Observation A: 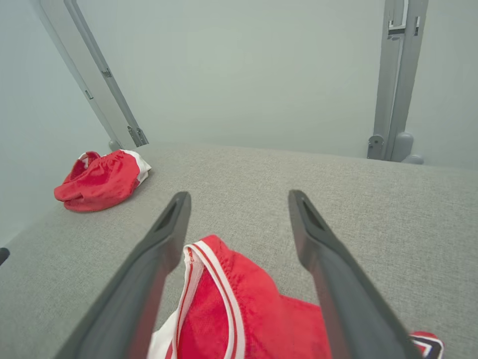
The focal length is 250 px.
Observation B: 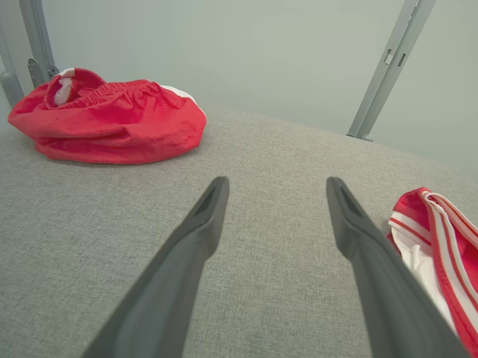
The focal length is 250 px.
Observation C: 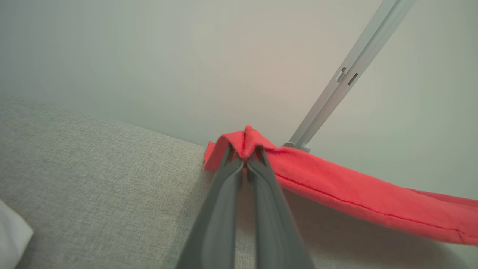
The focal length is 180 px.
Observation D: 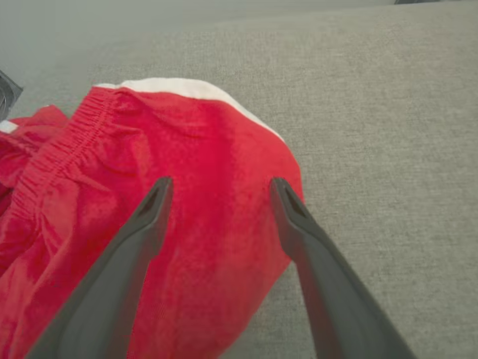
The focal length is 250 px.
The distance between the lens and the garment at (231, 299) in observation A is 21 cm.
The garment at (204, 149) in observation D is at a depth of 12 cm.
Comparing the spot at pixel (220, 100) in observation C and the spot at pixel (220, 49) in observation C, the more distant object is the spot at pixel (220, 100) in observation C.
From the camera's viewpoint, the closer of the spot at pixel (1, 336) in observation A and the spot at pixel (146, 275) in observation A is the spot at pixel (146, 275) in observation A.
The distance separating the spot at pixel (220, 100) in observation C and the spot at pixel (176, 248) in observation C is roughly 42 cm.
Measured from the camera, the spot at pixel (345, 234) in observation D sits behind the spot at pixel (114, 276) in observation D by 7 cm.
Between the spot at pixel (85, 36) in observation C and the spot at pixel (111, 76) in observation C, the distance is 10 cm.
